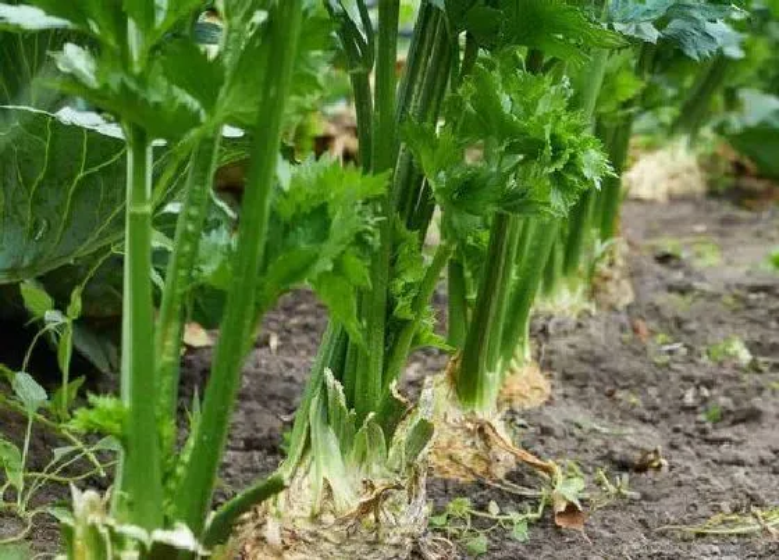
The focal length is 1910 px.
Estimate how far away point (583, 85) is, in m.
1.59
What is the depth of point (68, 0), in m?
1.08
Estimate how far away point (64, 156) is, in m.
1.44
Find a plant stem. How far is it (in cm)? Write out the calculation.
Location: (138, 348)
Opposite edges: (135, 125), (141, 525)
Size in pixels = √((141 − 135)² + (525 − 125)²) = 400 px
Physical size ≈ 23.0 cm
Depth = focal length × physical size ÷ size in pixels = 1910 × 23.0 ÷ 400 = 109.8 cm
